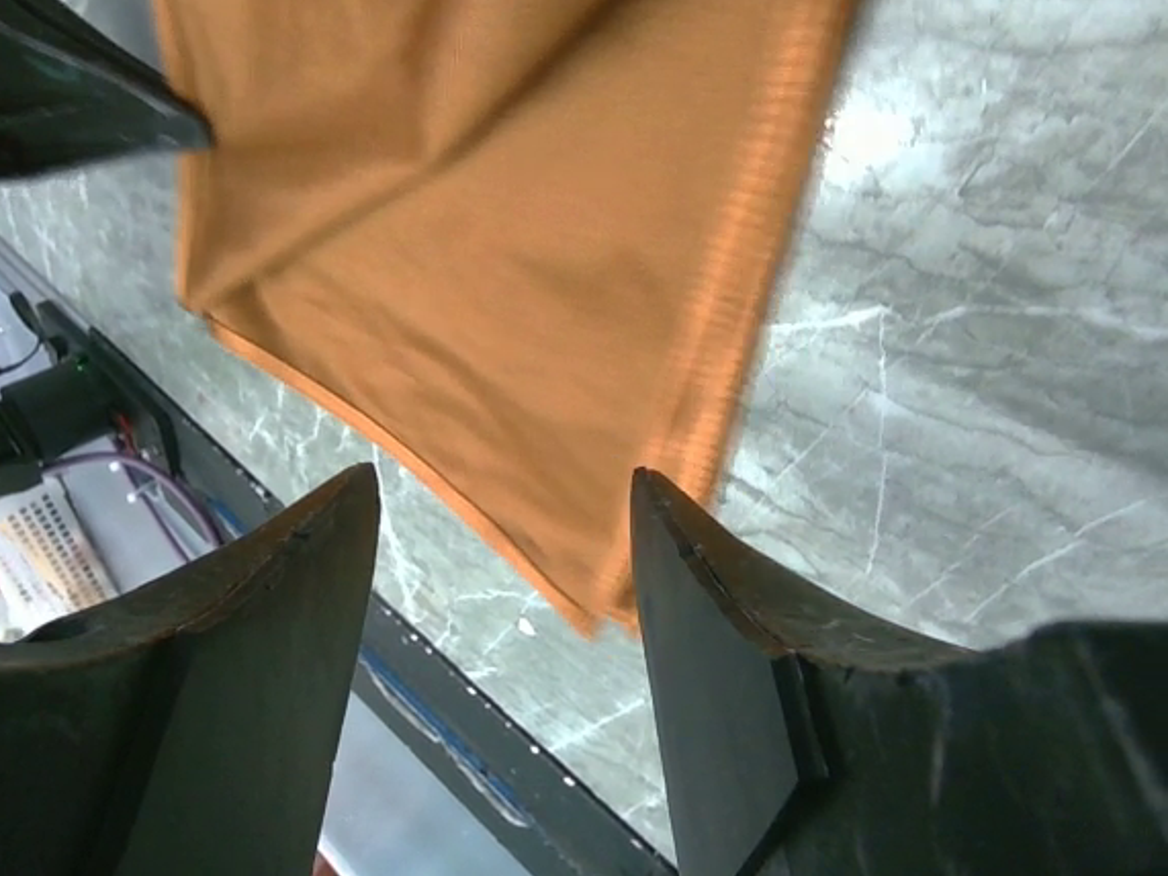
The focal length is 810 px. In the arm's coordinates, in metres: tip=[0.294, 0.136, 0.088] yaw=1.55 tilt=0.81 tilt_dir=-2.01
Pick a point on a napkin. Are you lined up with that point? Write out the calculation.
Napkin: at (475, 209)
Going straight down, the gripper lands at: (720, 345)
Gap right in the image ≈ -0.083 m
Gap up in the image ≈ 0.013 m
Image right, in the arm's axes = (cos(yaw), sin(yaw)) = (cos(1.55), sin(1.55)) = (0.021, 1.000)
Image up, in the arm's axes = (-sin(yaw), cos(yaw)) = (-1.000, 0.021)
Move = gap right · image right + gap up · image up = -0.083 · (0.021, 1.000) + 0.013 · (-1.000, 0.021) = (-0.015, -0.083) m
Target = tip + move = (0.294, 0.136) + (-0.015, -0.083) = (0.279, 0.053) m
Length of the move = √((-0.015)² + (-0.083)²) = 0.084 m
Lined up (within 0.02 m)? 0.084 ≥ 0.02, so no
